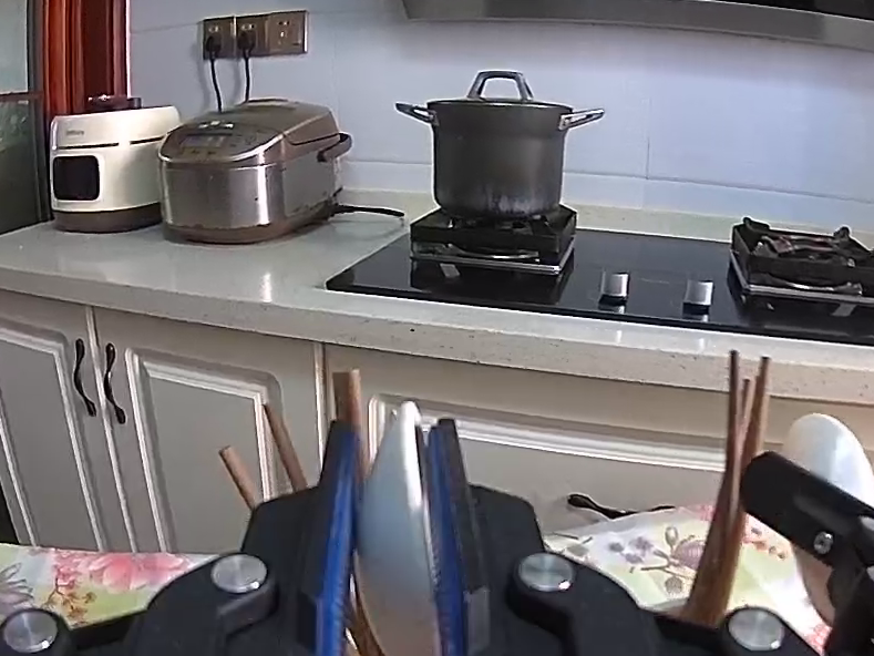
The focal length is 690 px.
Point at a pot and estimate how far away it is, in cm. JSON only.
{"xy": [497, 147], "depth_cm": 89.9}
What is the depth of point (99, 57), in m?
1.467
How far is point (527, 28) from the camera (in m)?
1.183
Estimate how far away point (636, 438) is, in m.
0.712
